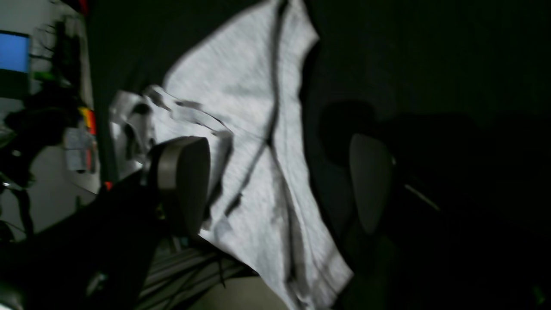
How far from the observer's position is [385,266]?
160 millimetres

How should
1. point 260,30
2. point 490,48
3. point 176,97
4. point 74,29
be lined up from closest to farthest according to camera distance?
point 490,48 < point 260,30 < point 176,97 < point 74,29

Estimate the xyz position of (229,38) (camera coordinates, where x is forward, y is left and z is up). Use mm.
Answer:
(233, 45, 116)

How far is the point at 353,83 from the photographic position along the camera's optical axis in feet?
0.550

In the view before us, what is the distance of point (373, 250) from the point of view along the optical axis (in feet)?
0.541

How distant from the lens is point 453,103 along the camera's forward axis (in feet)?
0.429

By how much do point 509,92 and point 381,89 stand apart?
0.062 meters

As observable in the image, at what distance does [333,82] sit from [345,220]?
4.07 inches

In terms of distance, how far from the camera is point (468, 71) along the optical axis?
125mm

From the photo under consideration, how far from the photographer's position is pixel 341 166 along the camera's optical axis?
17.6 centimetres

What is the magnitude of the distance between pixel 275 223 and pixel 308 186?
4.3 centimetres

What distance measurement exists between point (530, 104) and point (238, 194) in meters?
0.206

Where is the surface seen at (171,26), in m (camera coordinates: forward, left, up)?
(0.331, 0.145, 0.182)

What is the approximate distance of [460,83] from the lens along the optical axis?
5.04 inches

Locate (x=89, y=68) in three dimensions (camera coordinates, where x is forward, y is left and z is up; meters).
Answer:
(0.632, 0.501, 0.235)

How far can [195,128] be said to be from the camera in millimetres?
271

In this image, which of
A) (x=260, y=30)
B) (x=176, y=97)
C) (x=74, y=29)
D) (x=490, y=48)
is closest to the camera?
(x=490, y=48)

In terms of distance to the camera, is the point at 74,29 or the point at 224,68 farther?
the point at 74,29

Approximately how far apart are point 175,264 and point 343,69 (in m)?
0.332

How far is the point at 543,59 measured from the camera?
106 mm

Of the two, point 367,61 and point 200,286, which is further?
point 200,286

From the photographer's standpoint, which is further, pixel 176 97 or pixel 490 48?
pixel 176 97

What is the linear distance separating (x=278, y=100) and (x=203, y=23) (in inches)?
6.19
